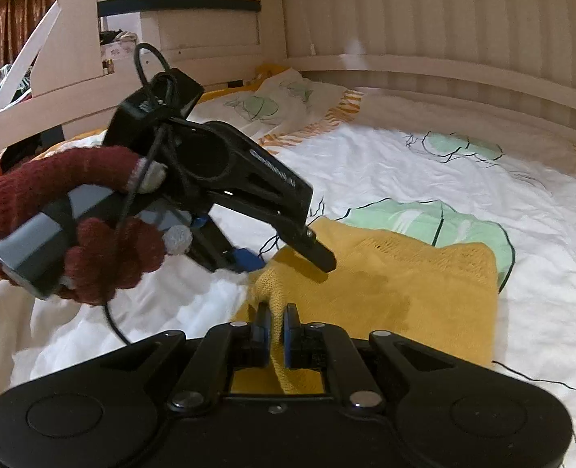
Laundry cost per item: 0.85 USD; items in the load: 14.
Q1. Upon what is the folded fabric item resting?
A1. A patterned bed sheet

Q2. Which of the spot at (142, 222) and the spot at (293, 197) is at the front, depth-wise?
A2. the spot at (142, 222)

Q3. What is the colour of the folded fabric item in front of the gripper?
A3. Mustard yellow

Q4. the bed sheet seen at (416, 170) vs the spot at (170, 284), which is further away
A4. the bed sheet seen at (416, 170)

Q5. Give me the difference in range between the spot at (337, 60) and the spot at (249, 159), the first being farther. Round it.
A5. 88 cm

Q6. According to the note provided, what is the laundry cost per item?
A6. 0.85 USD

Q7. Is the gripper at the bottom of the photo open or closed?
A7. The gripper is closed, with fabric pinched between its fingers.

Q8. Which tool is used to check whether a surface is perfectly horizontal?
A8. A spirit level

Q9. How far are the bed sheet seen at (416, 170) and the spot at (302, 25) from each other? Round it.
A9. 98 cm

